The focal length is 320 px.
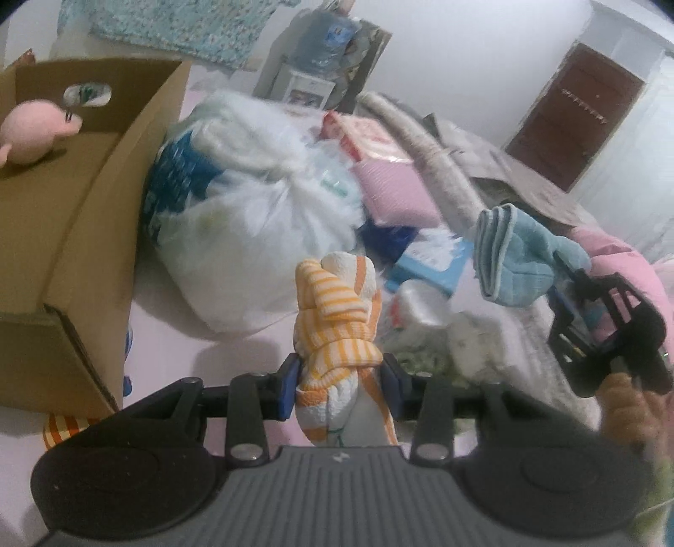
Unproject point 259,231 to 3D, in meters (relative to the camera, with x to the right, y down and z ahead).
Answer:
(-0.055, -0.039, 0.202)

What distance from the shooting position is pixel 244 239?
19.4 centimetres

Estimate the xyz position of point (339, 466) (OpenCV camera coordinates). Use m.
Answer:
(0.000, 0.036, 0.058)

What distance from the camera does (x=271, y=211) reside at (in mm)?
211

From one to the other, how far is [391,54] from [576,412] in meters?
2.085

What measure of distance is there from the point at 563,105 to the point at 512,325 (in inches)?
114.61

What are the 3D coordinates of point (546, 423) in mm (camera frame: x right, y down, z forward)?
(53, 34, 63)

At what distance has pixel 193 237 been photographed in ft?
0.607

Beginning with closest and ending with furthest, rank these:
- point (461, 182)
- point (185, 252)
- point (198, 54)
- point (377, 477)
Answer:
point (377, 477)
point (185, 252)
point (461, 182)
point (198, 54)

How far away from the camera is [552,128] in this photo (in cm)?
209.2

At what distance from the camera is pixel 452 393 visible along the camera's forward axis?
0.300 feet

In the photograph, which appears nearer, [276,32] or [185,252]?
[185,252]

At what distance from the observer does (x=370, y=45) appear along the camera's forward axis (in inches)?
55.52

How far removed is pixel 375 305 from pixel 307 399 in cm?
5.7

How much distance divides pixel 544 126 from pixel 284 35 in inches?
92.16

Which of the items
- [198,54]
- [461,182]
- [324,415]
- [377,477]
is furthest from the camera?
[198,54]

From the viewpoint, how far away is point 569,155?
2.024m

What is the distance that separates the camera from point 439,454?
60mm

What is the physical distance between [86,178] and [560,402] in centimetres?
63.7

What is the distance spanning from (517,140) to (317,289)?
3.208 m

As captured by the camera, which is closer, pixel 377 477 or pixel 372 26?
pixel 377 477

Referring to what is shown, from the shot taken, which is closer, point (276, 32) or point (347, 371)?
point (347, 371)

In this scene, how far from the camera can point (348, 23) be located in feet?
4.021
